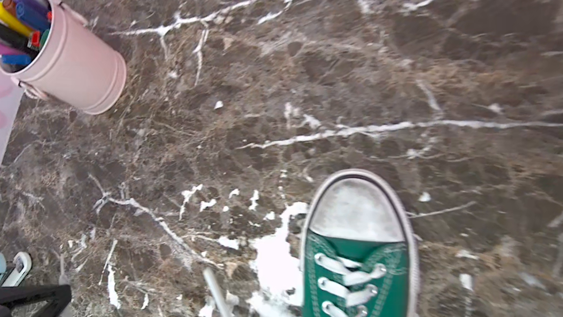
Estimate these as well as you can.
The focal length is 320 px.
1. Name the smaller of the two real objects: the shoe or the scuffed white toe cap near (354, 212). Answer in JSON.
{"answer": "scuffed white toe cap"}
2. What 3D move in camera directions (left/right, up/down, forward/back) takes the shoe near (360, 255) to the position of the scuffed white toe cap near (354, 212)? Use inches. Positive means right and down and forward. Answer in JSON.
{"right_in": -0.1, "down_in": -1.3, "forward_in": 0.1}
